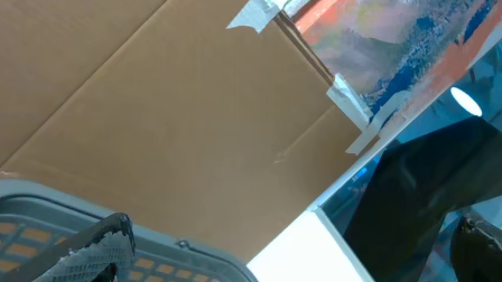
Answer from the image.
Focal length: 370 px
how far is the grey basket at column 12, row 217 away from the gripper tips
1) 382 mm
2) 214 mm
1
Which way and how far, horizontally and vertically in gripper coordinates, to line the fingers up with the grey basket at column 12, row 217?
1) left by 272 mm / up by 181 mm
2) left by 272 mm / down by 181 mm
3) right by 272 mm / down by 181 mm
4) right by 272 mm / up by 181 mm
2
